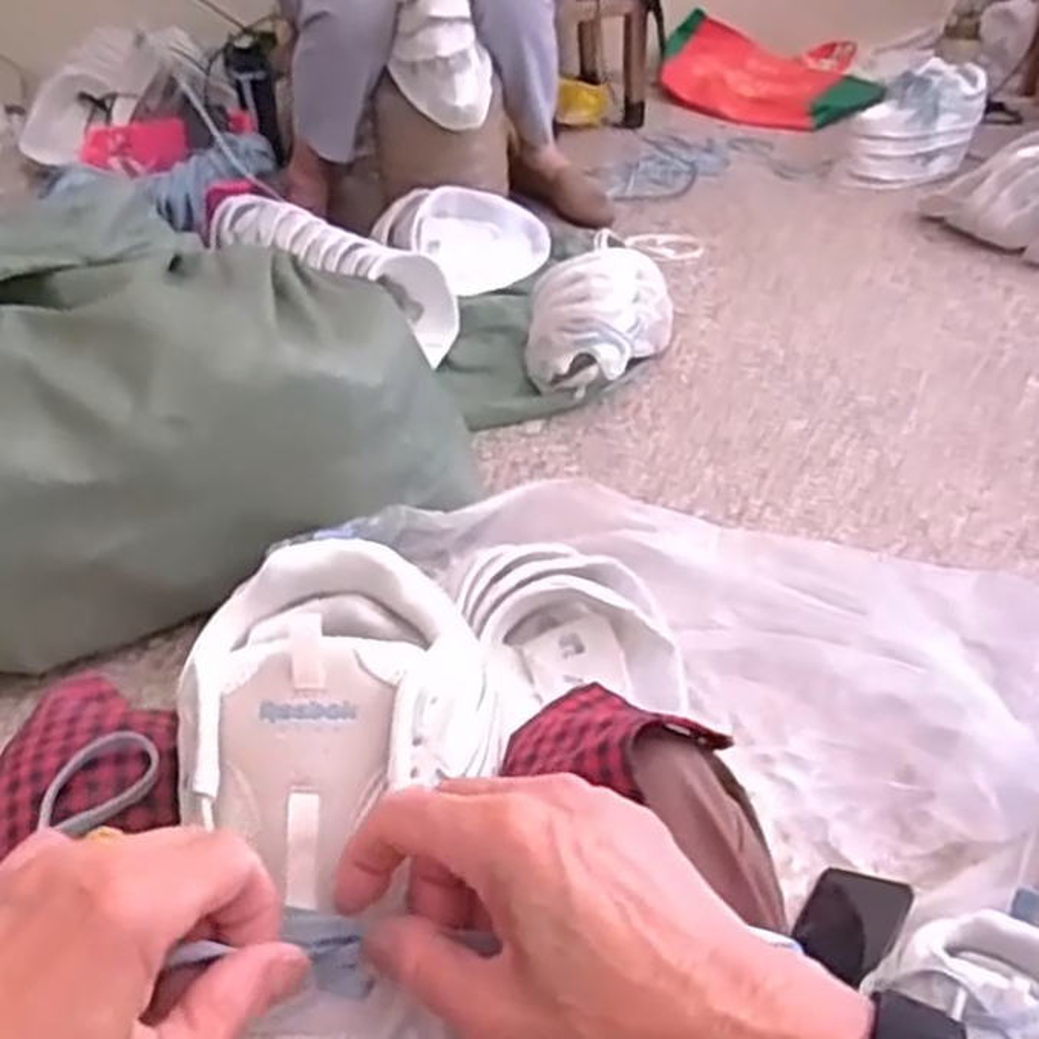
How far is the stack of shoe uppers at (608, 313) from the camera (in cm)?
147.2
